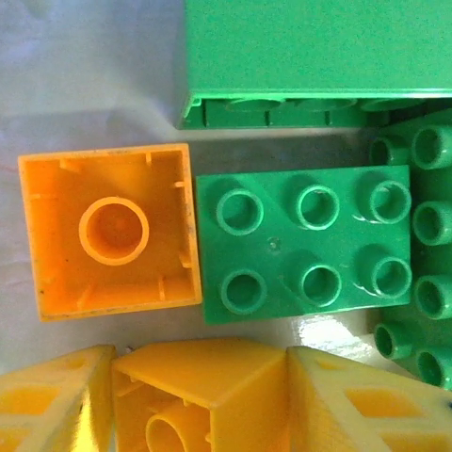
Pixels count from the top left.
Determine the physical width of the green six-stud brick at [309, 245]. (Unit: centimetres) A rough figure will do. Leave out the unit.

3

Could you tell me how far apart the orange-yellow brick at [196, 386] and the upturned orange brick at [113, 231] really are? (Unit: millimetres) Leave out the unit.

39

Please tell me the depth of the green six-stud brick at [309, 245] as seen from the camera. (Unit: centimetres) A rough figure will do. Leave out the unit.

8

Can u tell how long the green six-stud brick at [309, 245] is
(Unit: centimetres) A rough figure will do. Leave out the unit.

5

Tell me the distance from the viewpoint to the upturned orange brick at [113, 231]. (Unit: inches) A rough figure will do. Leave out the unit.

3

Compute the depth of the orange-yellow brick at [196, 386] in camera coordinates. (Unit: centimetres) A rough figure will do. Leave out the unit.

7

